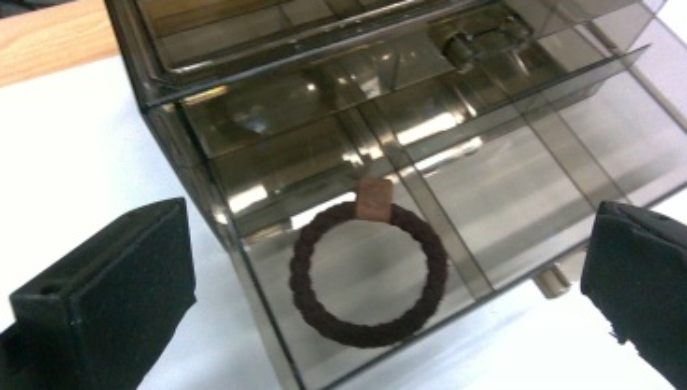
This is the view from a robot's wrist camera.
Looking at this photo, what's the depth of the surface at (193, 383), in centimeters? 17.0 cm
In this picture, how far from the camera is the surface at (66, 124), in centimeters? 23.6 cm
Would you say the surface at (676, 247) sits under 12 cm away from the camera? yes
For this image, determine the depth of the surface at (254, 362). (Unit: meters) 0.175 m
